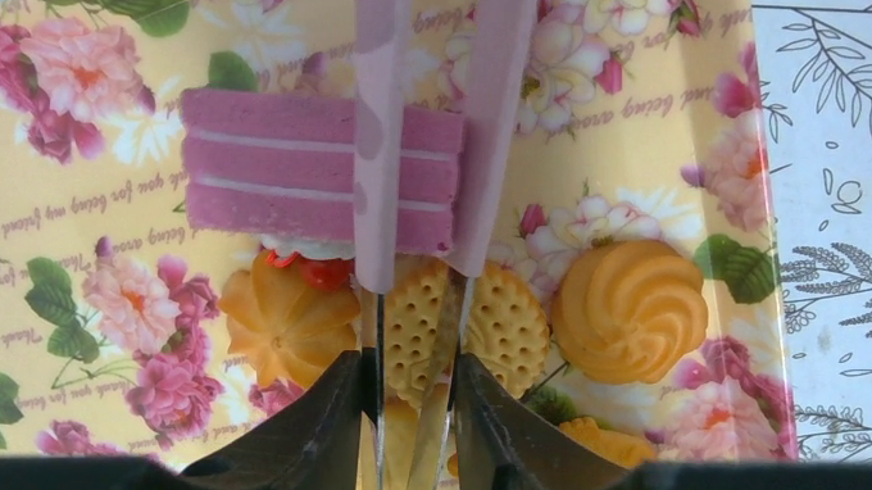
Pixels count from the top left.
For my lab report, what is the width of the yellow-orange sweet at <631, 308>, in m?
0.039
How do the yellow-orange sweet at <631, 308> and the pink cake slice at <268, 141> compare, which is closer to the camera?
pink cake slice
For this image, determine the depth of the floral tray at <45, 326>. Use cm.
18.0
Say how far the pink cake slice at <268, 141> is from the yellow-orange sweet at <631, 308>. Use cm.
9.7
